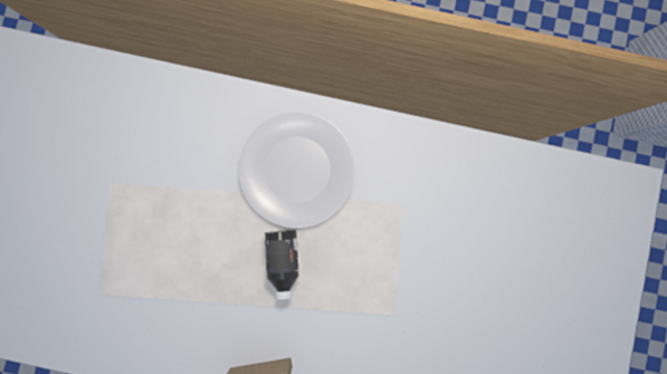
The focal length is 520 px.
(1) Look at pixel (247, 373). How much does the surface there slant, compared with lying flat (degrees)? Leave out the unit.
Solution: 90
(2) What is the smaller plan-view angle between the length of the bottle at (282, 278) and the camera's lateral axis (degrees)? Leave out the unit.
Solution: 87
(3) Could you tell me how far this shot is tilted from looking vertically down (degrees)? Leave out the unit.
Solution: 2
